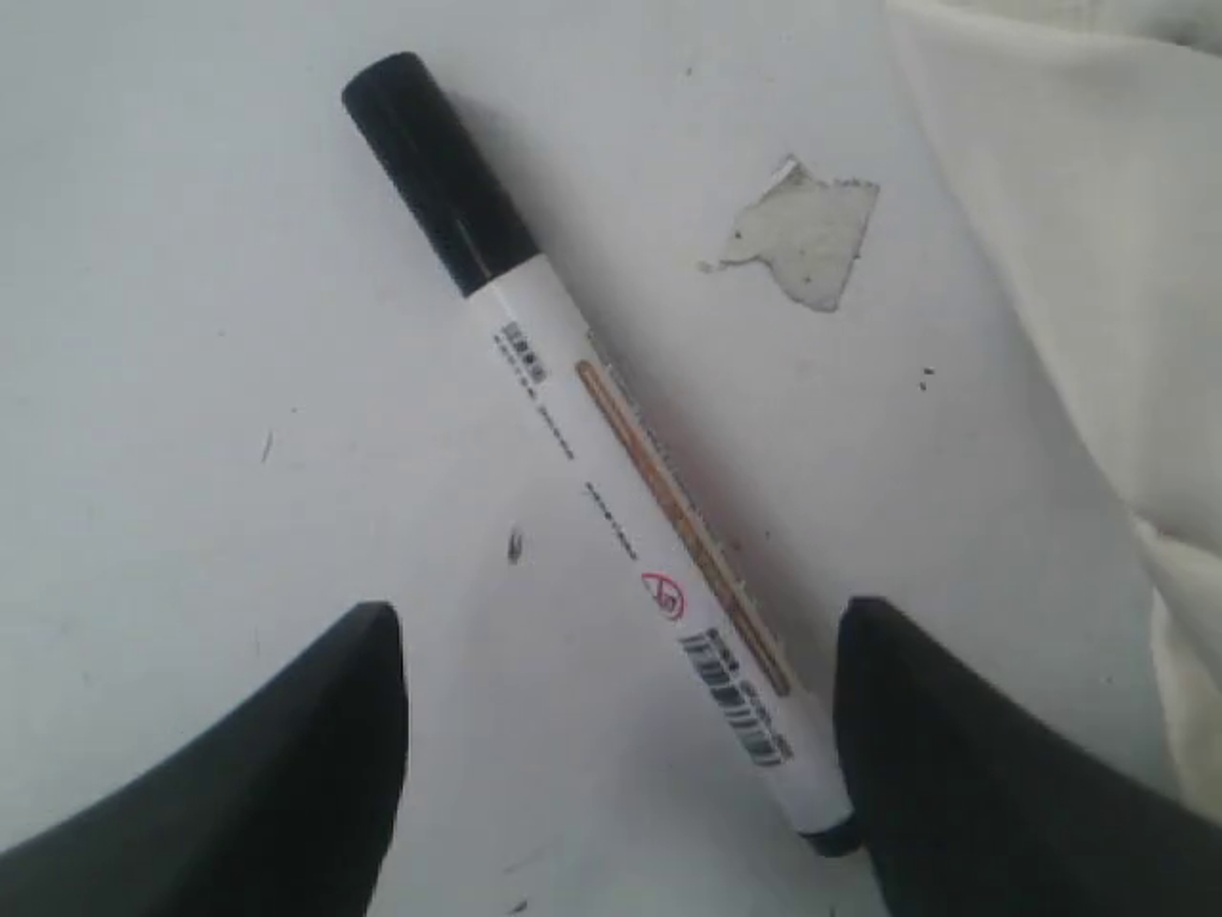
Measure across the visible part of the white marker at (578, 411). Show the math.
Physical size ≈ 13.2 cm
Edge pixels: (367, 69), (849, 848)
Size in pixels = √((849 - 367)² + (848 - 69)²) = 916 px
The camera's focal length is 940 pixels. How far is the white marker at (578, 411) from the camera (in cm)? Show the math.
Depth = focal length × physical size / size in pixels = 940 × 13.2 / 916 = 13.5 cm
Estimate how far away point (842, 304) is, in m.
0.148
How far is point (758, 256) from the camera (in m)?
0.146
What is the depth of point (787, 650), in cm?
15.1
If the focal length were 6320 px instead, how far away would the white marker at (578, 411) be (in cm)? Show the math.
Depth = focal length × physical size / size in pixels = 6320 × 13.2 / 916 = 91.1 cm
